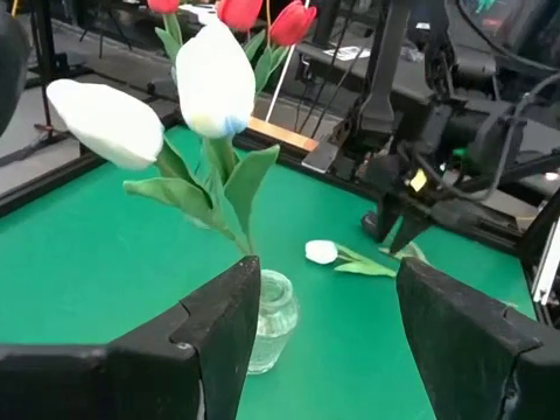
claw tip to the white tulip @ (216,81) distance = 9.1 cm
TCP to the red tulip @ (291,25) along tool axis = 30.8 cm
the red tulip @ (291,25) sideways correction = left by 0.8 cm
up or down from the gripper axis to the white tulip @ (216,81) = up
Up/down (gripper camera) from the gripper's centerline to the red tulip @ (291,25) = up
